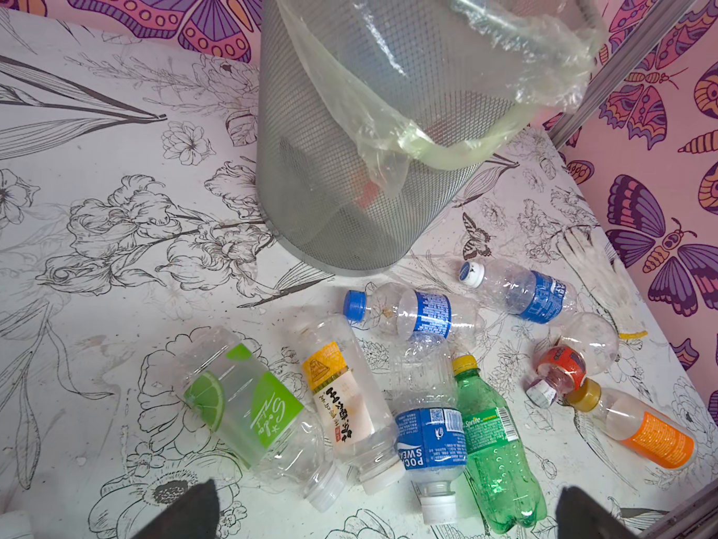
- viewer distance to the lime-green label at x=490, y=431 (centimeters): 34.5
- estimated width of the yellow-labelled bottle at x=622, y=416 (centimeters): 5.6
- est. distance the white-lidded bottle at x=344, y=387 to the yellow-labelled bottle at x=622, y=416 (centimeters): 36.6
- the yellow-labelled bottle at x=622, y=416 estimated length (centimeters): 16.2
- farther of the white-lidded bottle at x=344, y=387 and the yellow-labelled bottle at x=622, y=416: yellow-labelled bottle
